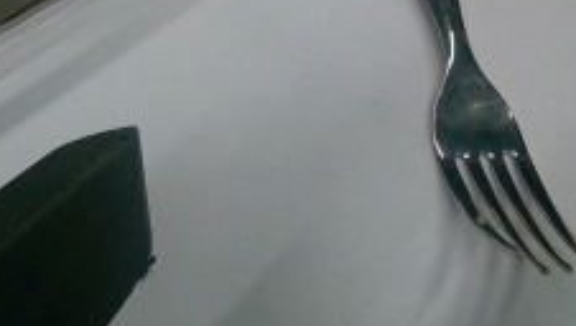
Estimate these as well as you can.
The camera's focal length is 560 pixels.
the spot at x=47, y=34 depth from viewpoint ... 168 mm
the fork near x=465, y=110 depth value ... 144 mm
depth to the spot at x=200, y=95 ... 155 mm
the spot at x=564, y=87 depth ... 152 mm
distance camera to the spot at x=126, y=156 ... 84 mm
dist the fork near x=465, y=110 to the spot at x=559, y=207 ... 35 mm
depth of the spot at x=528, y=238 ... 129 mm
